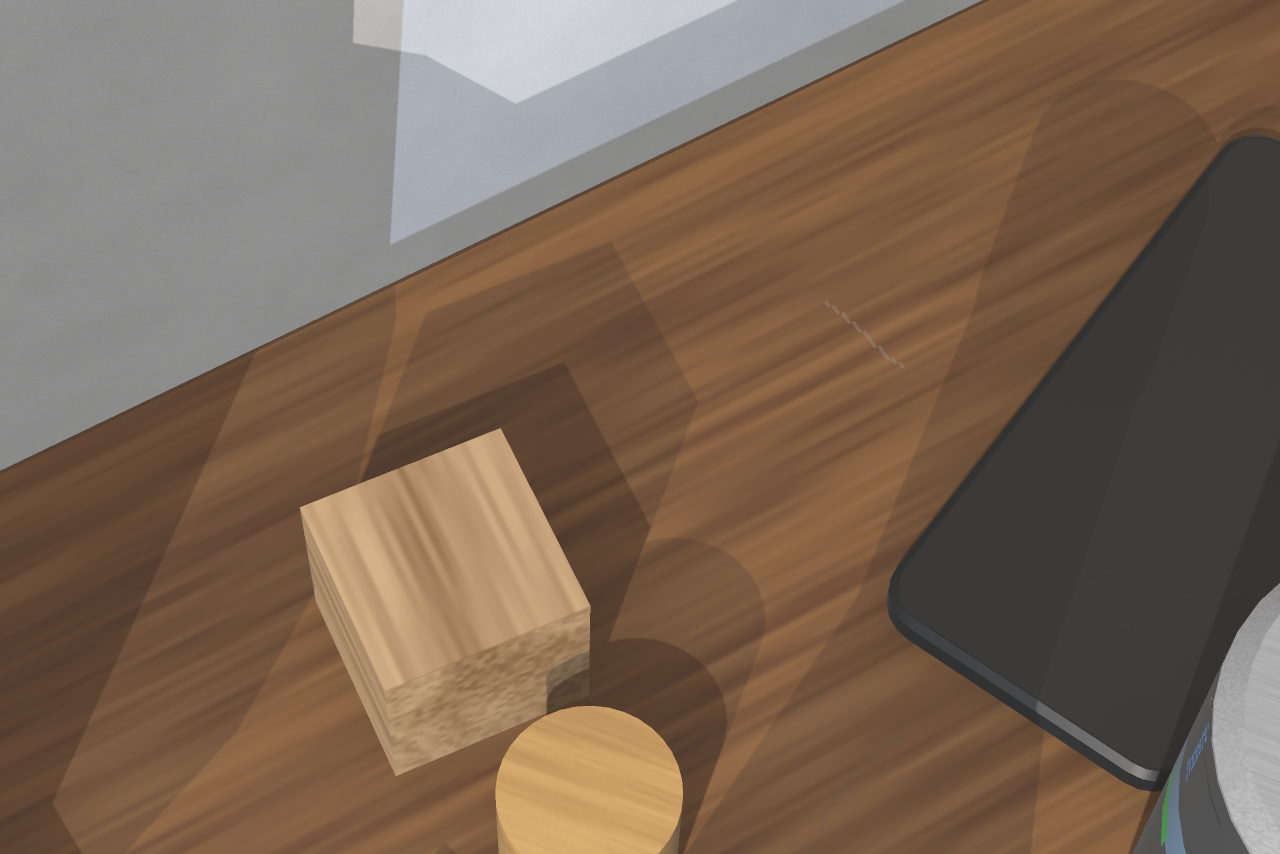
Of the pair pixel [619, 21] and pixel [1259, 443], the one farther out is pixel [619, 21].
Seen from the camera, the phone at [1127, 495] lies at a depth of 58.8 cm.
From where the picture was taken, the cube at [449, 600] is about 53.8 cm away.
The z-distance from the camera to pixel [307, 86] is 64.7 cm.
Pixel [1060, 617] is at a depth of 57.5 cm.
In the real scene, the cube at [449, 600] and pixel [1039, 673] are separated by 11.6 cm, point to point.
